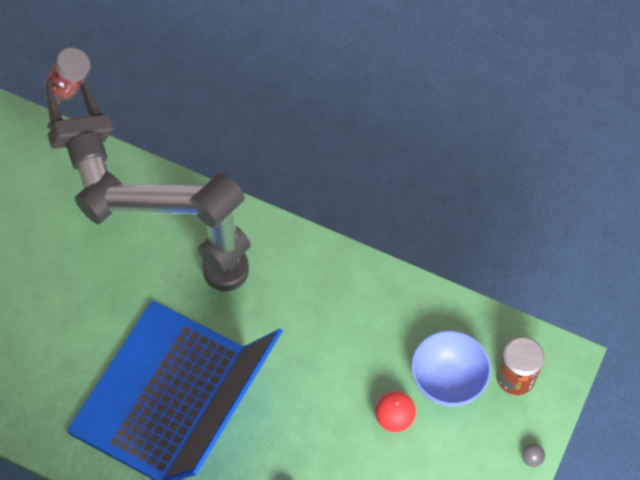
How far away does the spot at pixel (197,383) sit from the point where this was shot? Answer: About 2.74 metres
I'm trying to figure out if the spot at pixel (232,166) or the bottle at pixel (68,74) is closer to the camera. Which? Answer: The bottle at pixel (68,74)
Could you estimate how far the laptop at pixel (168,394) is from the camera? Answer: About 2.73 metres
